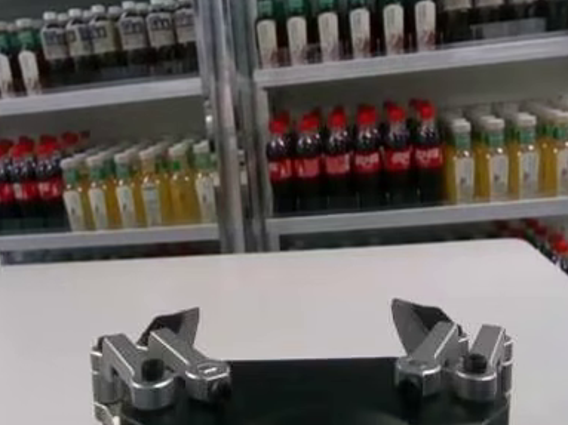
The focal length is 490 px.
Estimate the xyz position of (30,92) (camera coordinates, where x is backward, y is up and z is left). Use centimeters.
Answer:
(-128.2, 31.4, 66.5)

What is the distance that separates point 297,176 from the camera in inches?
47.65

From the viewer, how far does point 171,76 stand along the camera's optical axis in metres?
1.227

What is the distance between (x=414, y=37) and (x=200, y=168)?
603mm

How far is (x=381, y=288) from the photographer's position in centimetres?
57.8

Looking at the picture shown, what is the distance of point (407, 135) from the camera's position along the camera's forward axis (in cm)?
115.5

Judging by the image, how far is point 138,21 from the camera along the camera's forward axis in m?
1.211

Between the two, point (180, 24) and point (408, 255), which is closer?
point (408, 255)

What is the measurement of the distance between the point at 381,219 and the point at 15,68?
102.3cm

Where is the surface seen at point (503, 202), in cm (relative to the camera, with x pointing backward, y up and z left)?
(-113.4, 2.4, -50.9)

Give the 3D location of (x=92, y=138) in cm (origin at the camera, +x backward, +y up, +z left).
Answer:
(-157.8, 23.8, 61.5)

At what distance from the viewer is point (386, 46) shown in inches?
45.26

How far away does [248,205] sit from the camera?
1.148 m

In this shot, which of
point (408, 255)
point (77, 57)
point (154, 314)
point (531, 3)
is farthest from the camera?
point (77, 57)

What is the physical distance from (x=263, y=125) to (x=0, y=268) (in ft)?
2.175

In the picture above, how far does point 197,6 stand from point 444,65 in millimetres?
556

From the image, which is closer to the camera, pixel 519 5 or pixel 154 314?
pixel 154 314

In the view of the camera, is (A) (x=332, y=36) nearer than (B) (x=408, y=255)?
No

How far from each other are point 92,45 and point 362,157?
0.737 metres

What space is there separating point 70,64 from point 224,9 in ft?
1.570

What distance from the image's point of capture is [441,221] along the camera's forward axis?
1.156 metres

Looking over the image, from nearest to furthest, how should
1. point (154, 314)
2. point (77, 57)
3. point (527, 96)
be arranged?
point (154, 314)
point (77, 57)
point (527, 96)

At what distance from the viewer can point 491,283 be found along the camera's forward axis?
0.561 metres
